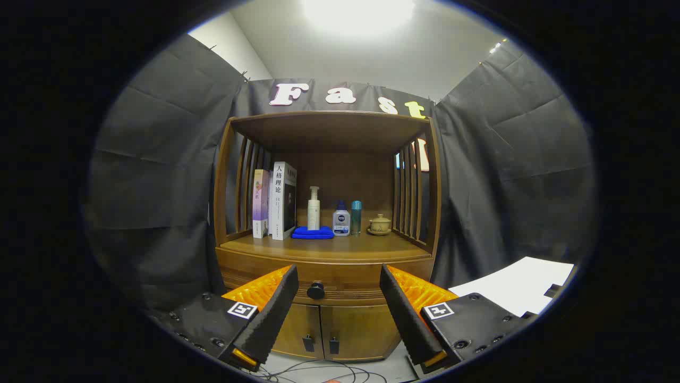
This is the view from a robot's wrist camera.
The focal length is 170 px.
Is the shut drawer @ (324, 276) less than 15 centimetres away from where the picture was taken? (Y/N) N
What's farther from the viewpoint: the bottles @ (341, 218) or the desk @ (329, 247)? bottles
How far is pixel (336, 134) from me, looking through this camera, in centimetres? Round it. 51
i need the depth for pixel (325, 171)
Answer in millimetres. 713
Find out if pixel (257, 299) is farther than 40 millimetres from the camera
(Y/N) Y
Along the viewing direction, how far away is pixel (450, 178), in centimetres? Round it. 107
